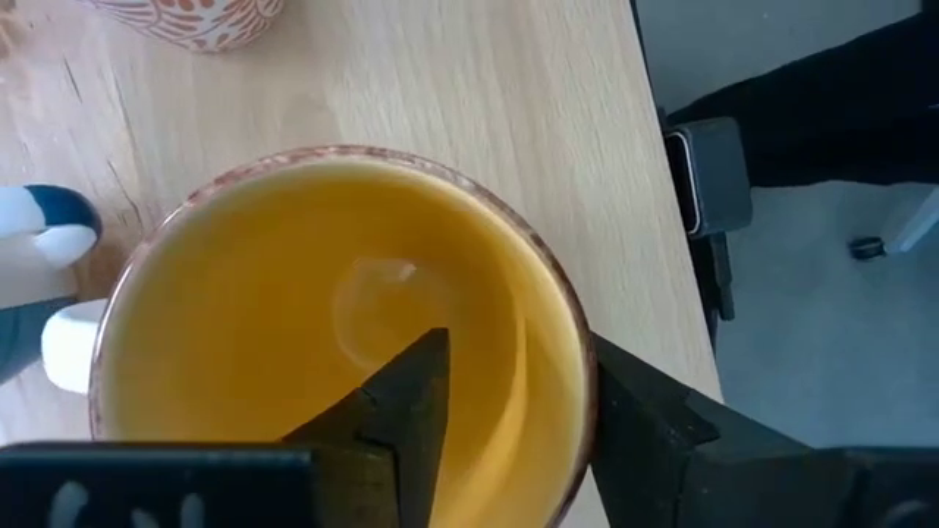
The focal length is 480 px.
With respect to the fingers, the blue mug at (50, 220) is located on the left.
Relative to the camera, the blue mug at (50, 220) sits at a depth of 6 inches.
